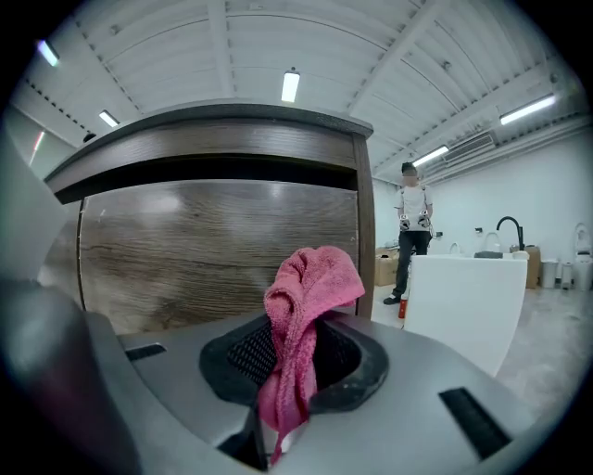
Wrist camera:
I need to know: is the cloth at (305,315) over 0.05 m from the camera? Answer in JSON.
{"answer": true}
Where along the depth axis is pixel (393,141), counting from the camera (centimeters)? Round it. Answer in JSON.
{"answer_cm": 228}
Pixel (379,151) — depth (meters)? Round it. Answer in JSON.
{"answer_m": 2.71}
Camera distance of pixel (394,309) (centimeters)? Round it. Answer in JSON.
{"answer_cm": 123}
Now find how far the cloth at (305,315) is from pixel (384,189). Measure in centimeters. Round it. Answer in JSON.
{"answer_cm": 478}
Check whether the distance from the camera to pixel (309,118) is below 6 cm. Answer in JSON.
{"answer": false}
